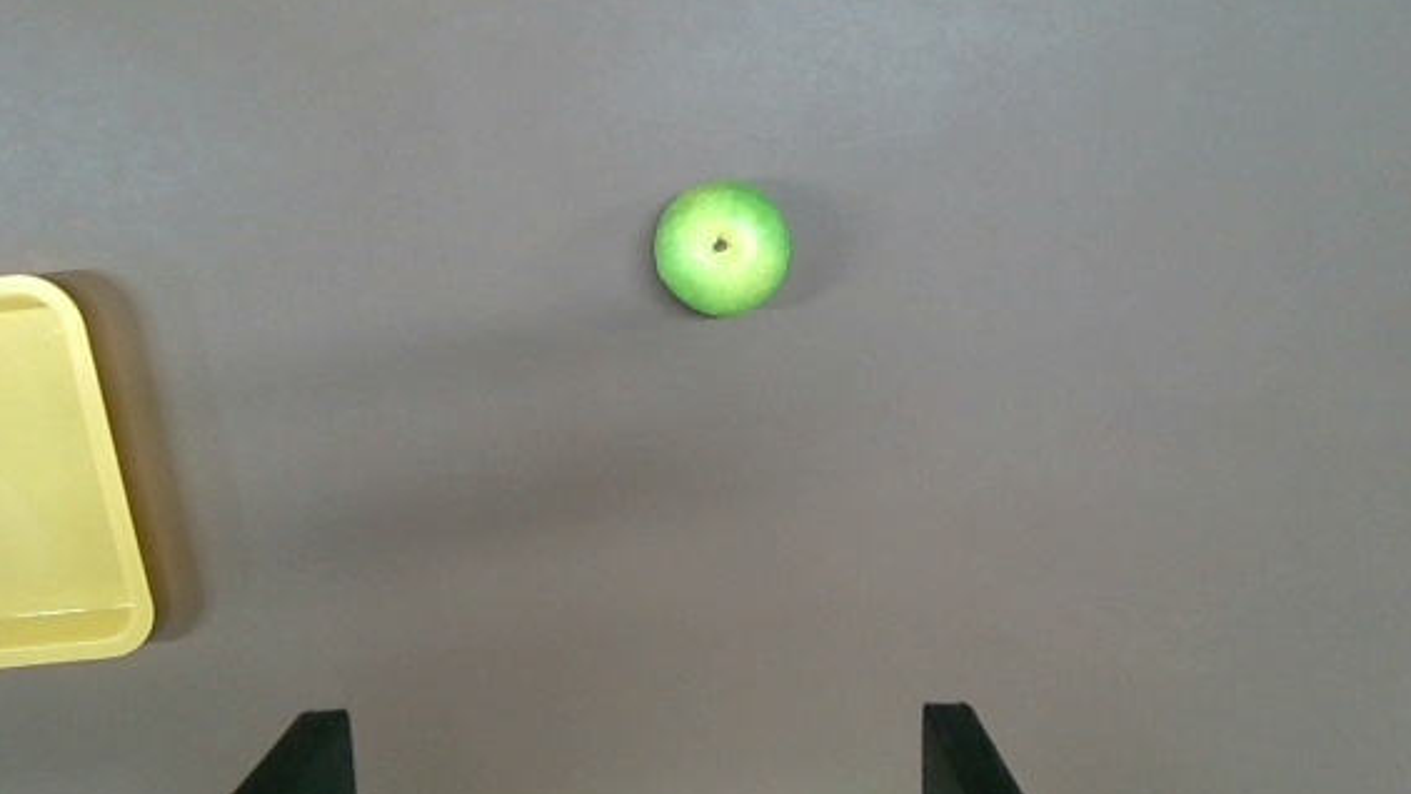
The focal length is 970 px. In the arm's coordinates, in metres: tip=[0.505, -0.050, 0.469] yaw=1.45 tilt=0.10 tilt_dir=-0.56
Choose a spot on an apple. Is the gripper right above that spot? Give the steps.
Apple: at (722, 248)
Spot straight below the gripper: (709, 316)
Gap right in the image ≈ 0.009 m
Gap up in the image ≈ 0.049 m
Image right, in the arm's axes = (cos(yaw), sin(yaw)) = (cos(1.45), sin(1.45)) = (0.121, 0.993)
Image up, in the arm's axes = (-sin(yaw), cos(yaw)) = (-0.993, 0.121)
Move = gap right × image right + gap up × image up = 0.009 × (0.121, 0.993) + 0.049 × (-0.993, 0.121) = (-0.048, 0.015) m
Goal = tip + move = (0.505, -0.050) + (-0.048, 0.015) = (0.457, -0.035) m
Distance to move = √((-0.048)² + 0.015²) = 0.050 m
Lined up (within 0.02 m)? 0.050 ≥ 0.02, so no
